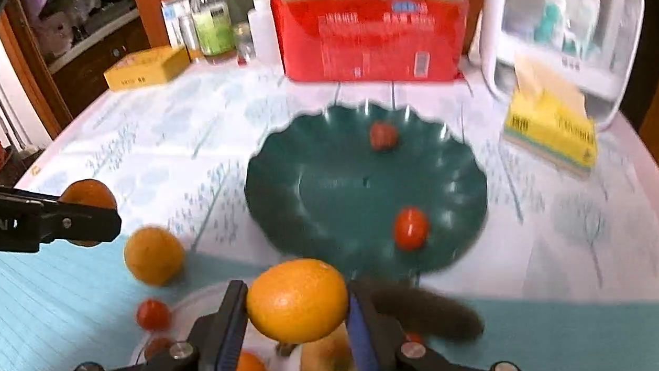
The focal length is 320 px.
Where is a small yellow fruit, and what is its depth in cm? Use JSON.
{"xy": [295, 302], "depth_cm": 10.2}
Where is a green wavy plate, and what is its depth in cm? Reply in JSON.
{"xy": [327, 198], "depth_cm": 31.3}
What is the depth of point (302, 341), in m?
0.106
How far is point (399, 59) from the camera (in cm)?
42.3
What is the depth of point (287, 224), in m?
0.288
